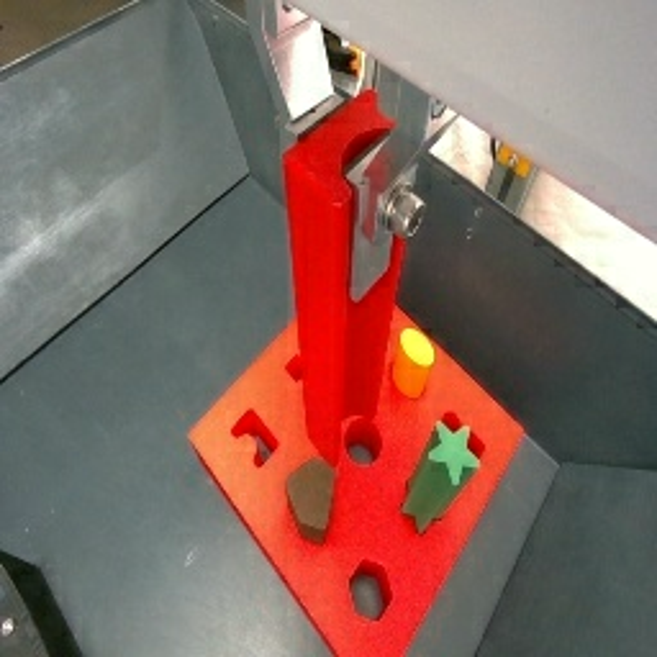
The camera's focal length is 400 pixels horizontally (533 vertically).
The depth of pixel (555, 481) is 41.1 centimetres.
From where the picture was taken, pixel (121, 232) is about 50.1 centimetres away.
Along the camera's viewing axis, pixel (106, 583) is 36.5 centimetres out.
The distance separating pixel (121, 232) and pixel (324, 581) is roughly 39.5 centimetres.
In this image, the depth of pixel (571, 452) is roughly 40.9 centimetres.
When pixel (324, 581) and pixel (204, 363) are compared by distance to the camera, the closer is pixel (324, 581).
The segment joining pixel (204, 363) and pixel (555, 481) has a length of 39.2 centimetres.
